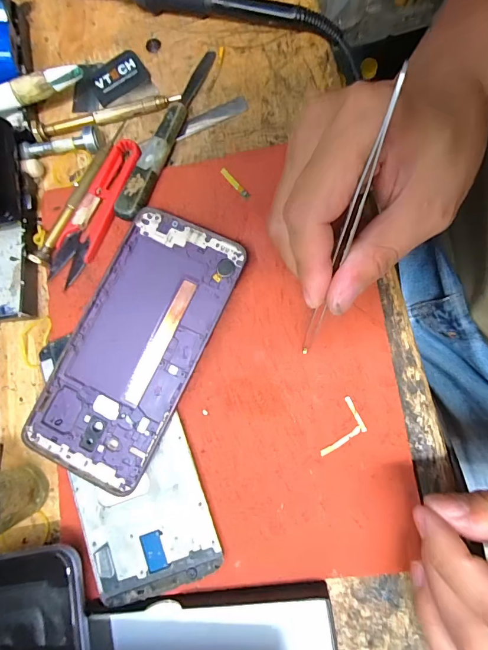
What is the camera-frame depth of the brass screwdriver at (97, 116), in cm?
25.4
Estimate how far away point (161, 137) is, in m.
0.240
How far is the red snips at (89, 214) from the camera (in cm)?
24.1
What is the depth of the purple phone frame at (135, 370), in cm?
22.1
